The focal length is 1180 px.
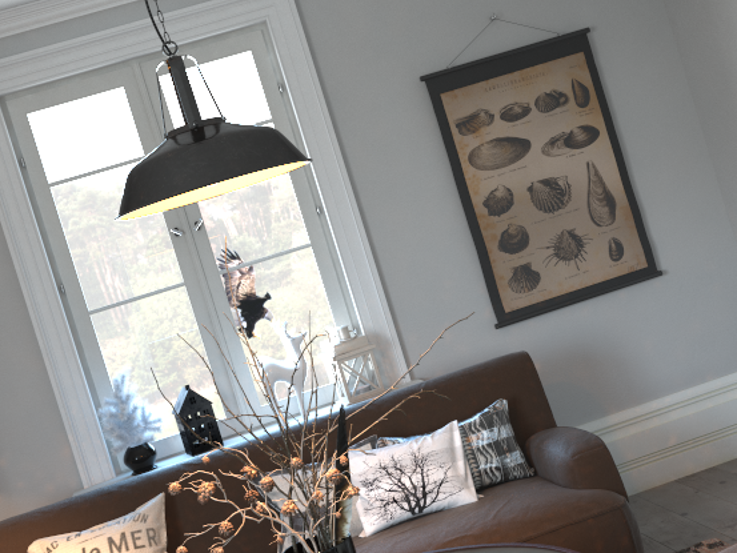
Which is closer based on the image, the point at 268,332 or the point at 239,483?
the point at 239,483

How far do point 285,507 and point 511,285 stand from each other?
2.51m

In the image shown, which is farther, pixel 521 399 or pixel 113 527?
pixel 521 399

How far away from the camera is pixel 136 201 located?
270 cm

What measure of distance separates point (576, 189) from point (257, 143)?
2.73 meters

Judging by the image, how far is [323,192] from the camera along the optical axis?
5027mm

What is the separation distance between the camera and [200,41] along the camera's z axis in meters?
5.01

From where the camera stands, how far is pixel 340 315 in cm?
509

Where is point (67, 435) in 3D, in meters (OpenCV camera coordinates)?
(-1.25, 0.66, 4.85)

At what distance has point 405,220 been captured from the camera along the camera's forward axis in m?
5.10

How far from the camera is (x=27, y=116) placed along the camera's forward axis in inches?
192

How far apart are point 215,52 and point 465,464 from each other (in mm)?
2058

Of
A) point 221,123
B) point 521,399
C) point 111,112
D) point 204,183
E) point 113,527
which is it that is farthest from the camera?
point 111,112

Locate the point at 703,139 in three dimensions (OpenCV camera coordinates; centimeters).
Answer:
(149, -61, 533)

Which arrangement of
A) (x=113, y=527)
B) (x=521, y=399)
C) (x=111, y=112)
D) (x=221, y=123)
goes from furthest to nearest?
1. (x=111, y=112)
2. (x=521, y=399)
3. (x=113, y=527)
4. (x=221, y=123)

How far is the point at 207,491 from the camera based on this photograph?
9.20ft

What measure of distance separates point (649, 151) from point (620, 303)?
69 centimetres

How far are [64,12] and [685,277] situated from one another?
2921 mm

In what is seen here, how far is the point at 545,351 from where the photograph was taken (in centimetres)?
520

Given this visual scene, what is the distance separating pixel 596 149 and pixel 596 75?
0.33m

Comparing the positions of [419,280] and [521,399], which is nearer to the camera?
[521,399]

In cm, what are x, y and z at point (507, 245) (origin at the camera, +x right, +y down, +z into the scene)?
(60, -13, 513)

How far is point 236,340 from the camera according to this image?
5.01m
